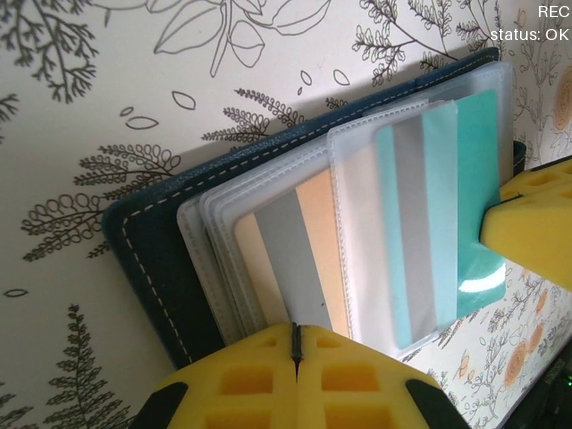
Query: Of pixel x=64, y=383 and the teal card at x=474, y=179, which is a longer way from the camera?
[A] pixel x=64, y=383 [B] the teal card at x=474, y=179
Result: B
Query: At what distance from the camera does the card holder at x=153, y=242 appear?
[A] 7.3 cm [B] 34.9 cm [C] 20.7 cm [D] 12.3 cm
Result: A
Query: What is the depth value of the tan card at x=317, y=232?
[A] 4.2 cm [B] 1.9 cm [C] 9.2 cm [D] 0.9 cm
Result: C
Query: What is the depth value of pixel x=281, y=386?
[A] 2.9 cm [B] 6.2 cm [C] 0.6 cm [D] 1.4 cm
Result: B
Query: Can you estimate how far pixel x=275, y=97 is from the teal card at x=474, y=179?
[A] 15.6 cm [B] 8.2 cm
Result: B
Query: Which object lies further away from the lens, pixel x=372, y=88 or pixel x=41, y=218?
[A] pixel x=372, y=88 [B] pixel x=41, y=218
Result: A
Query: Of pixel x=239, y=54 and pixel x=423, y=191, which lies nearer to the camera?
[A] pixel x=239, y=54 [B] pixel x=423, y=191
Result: A
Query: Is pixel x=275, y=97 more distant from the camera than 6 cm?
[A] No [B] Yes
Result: B
